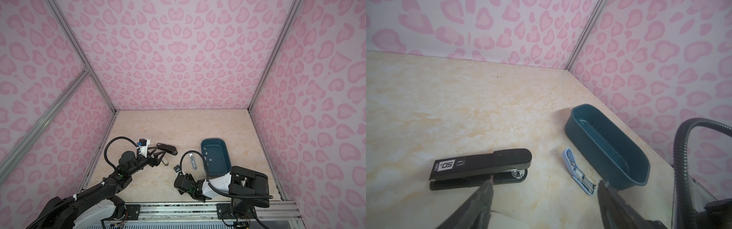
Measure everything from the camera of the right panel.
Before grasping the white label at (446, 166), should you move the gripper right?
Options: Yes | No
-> No
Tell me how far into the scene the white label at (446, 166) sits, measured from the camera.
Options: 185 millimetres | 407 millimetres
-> 185 millimetres
